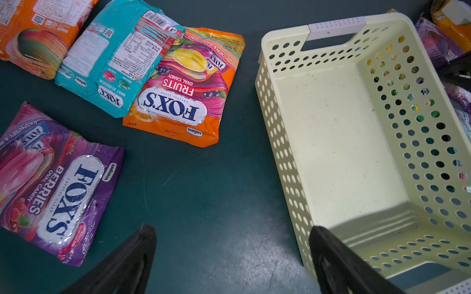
[request] The purple bag at column 59, row 172 stays put; if you carried the orange bag at column 177, row 107 there, would you move it right or left across the image?
[reply] Left
[request] Please determine whether the teal mint bag at column 110, row 62 is within 0.6 m of the gripper's fingertips in straight-line distance. (Y/N)
[reply] Y
[request] Which way in the image should the gripper move, vertically, to close in on the orange bag at column 177, row 107? Reply with up or down.
[reply] Up
[request] Vertically in the frame, which direction is the orange bag at column 177, row 107 from the purple bag at column 59, row 172: down or up?
[reply] Up
